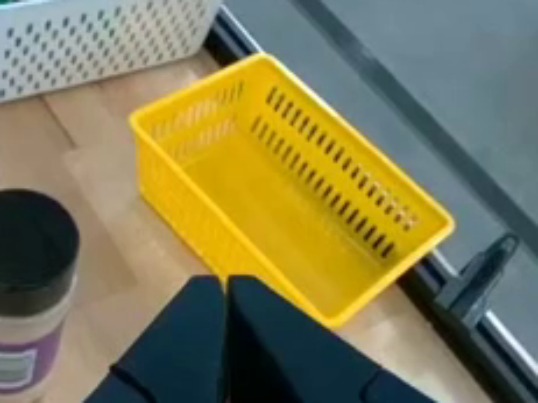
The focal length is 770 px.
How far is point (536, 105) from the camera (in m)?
1.977
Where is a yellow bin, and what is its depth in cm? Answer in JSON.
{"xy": [299, 213], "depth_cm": 45.5}
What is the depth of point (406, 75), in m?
1.947
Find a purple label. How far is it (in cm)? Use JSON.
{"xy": [3, 366], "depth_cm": 31.7}
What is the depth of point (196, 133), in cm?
45.1
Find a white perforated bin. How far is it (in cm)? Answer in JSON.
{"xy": [36, 47], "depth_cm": 42.5}
